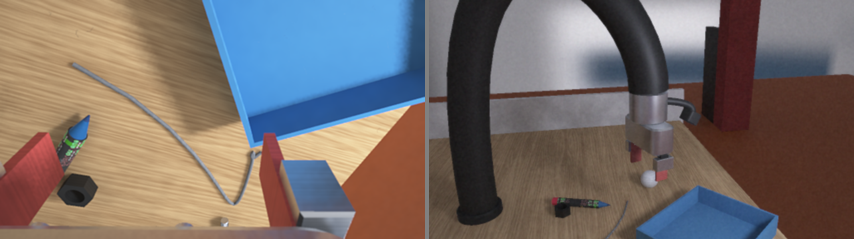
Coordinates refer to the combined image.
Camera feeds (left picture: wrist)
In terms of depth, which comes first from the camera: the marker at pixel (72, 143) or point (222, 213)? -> The marker at pixel (72, 143) is closer.
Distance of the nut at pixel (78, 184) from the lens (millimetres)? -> I'd estimate 269 mm.
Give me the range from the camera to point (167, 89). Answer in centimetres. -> 22.9 cm, roughly.
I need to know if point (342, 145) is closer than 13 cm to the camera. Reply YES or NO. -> NO
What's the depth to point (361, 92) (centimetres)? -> Looks like 21.9 cm.
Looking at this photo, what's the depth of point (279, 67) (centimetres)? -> 21.7 cm, roughly.
